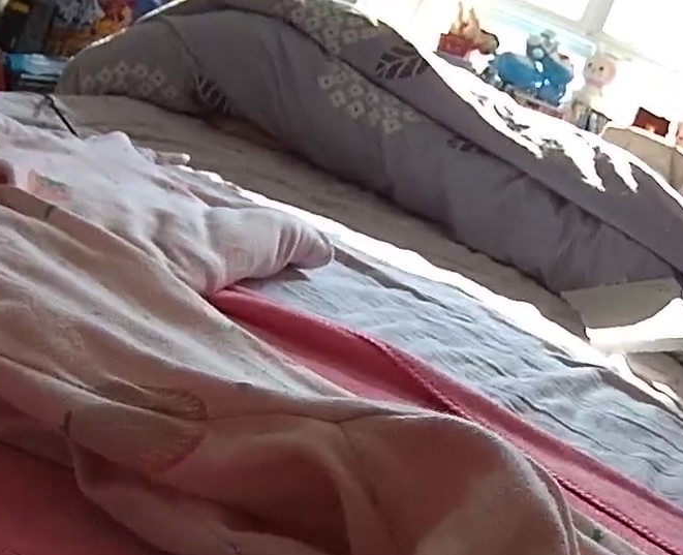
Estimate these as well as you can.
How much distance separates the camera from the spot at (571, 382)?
Looks like 55.0 centimetres.
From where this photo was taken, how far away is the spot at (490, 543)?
Maybe 15.0 centimetres.
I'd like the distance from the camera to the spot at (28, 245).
I'd estimate 33.4 centimetres.
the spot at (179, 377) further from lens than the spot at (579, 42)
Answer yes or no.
No.
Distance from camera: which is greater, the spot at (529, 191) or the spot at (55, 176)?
The spot at (529, 191) is deeper.
